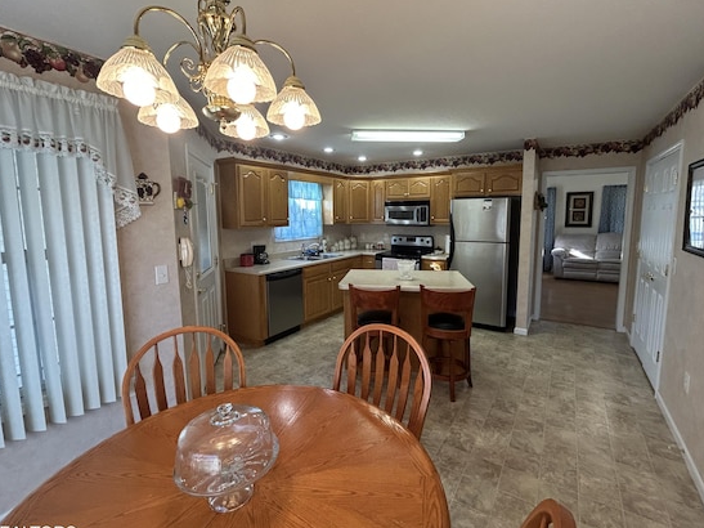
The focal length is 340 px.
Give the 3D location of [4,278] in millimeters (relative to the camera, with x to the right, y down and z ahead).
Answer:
(-1625, 65, 1647)

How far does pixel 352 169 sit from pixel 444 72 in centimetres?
366

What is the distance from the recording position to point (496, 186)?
4207 mm

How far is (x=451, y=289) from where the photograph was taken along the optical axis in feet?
9.19

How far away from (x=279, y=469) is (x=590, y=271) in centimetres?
751

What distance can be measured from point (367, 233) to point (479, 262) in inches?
88.3

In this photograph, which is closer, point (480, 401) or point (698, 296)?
point (698, 296)

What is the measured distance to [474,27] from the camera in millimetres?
1524

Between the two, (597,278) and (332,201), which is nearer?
(332,201)

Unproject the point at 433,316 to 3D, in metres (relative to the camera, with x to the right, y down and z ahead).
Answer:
(0.70, 0.44, 2.96)

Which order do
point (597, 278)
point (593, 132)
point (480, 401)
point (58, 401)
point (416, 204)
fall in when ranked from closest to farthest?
1. point (58, 401)
2. point (480, 401)
3. point (593, 132)
4. point (416, 204)
5. point (597, 278)

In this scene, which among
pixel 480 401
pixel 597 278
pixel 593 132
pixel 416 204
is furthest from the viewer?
pixel 597 278

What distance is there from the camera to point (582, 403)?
8.80 feet

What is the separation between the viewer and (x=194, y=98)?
245 cm

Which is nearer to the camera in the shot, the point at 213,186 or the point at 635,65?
the point at 635,65

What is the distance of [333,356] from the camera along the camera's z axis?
3.64 meters

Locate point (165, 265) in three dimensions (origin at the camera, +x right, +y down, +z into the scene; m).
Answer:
(-1.17, 0.01, 2.19)

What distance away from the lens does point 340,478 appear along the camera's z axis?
3.25 ft

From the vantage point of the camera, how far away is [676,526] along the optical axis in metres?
1.66

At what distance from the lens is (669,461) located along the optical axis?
2.07 meters

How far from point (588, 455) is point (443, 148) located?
11.3 ft

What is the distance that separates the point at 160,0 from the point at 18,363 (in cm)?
181

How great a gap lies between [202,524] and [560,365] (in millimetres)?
3463
